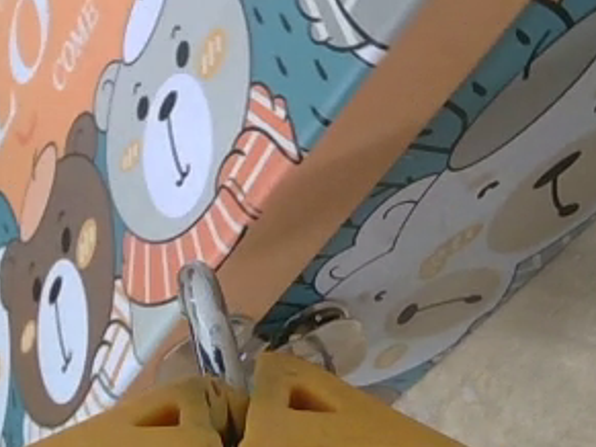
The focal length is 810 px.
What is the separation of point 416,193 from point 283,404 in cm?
4.0

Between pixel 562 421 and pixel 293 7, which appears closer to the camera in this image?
pixel 293 7

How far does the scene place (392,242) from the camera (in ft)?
0.40

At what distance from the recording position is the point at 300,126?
0.10 metres

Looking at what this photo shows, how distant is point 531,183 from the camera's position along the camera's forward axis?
12.6 cm

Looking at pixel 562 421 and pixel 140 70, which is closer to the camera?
pixel 140 70

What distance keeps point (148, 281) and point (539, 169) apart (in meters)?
0.06

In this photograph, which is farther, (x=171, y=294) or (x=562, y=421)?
(x=562, y=421)

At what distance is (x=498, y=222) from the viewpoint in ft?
0.43

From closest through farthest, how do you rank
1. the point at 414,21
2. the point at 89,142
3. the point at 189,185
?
the point at 414,21, the point at 189,185, the point at 89,142

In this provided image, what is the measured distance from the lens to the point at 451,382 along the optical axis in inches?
6.70

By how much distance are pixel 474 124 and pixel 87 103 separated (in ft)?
0.24

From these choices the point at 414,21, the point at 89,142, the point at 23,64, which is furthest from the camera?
the point at 23,64

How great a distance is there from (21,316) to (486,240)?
3.57 inches

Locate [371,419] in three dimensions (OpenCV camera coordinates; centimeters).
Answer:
(0.7, 1.9, 8.3)

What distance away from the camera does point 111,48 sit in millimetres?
139

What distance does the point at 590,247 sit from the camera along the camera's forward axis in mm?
148

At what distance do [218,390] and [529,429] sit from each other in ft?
0.29

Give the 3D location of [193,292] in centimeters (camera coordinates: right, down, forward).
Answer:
(-1.1, 0.7, 8.9)

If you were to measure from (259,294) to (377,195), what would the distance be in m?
0.02

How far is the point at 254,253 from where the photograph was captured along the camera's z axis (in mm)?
109

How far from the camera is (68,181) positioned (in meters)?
0.15

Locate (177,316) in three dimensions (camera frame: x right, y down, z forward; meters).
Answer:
(-0.017, 0.013, 0.115)
